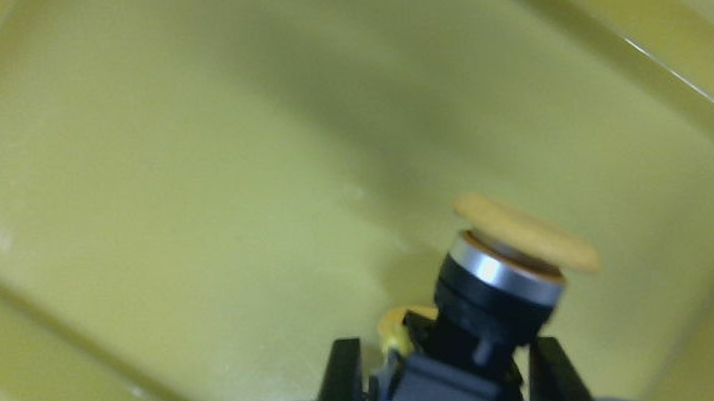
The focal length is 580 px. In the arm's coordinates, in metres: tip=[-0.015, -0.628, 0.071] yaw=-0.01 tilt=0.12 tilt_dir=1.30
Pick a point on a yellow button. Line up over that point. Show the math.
Yellow button: pixel (499, 294)
Spot straight below the gripper: (444, 371)
Error right in the image: about 0.011 m
Error up in the image: about 0.026 m
Image right, in the arm's axes = (cos(yaw), sin(yaw)) = (cos(-0.01), sin(-0.01)) = (1.000, -0.010)
Image up, in the arm's axes = (-sin(yaw), cos(yaw)) = (0.010, 1.000)
Move = error right * image right + error up * image up = 0.011 * (1.000, -0.010) + 0.026 * (0.010, 1.000) = (0.011, 0.026) m
New position = tip + move = (-0.015, -0.628) + (0.011, 0.026) = (-0.004, -0.602) m
Distance to move = sqrt(0.011^2 + 0.026^2) = 0.028 m
Lined up to begin with (within 0.02 m)? 0.028 >= 0.02, so no
